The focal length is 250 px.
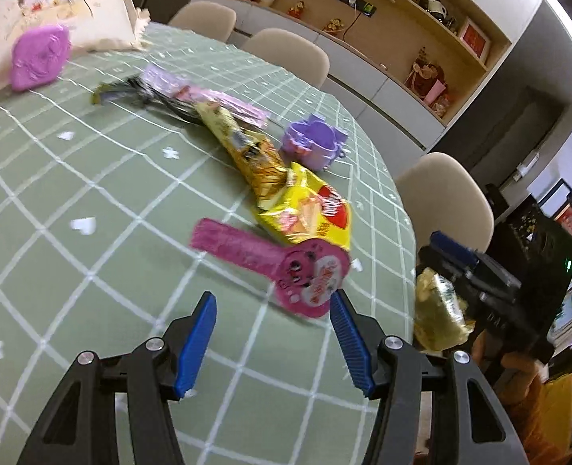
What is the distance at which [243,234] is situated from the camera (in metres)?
0.141

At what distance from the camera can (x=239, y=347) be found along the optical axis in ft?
0.414

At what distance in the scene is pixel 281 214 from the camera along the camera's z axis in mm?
184

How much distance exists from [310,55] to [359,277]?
100.6 cm

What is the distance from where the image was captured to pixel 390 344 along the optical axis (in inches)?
2.94

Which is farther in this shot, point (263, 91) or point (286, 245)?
point (263, 91)

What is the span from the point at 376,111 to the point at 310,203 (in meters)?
1.215

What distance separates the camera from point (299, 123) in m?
0.276

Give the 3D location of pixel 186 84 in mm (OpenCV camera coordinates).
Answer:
(-136, -210, 280)

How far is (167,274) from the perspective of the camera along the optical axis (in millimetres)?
130

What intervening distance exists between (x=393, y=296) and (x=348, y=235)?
85mm

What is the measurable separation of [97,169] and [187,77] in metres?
0.247

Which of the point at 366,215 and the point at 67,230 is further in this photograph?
the point at 366,215

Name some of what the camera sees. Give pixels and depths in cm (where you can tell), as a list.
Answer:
- purple box [40,58]
- yellow wafer wrapper [310,214]: 20.3 cm
- yellowish trash bag [436,314]: 39.3 cm
- pink candy package [274,262]: 14.5 cm
- gold-orange snack wrapper [250,154]: 20.0 cm
- purple toy cup [314,142]

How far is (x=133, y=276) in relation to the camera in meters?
0.118

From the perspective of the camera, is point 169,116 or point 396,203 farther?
point 396,203

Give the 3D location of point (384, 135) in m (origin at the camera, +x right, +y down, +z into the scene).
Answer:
(0.551, -0.531, 1.208)

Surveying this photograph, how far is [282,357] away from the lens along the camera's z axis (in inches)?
5.30
